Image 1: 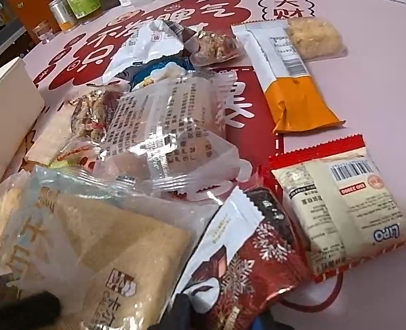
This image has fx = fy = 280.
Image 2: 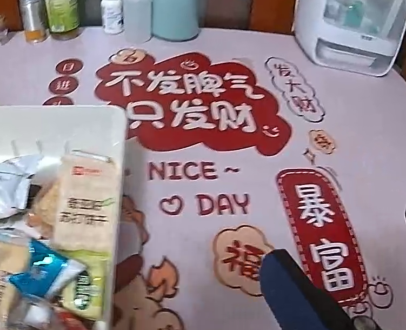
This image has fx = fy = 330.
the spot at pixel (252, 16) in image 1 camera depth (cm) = 36.1
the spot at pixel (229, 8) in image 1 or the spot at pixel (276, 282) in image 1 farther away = spot at pixel (229, 8) in image 1
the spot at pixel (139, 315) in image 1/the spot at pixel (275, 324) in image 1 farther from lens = spot at pixel (139, 315) in image 1
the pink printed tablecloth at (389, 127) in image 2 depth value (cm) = 60.2
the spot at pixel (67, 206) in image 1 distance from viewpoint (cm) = 14.4
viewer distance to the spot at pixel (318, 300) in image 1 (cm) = 12.0
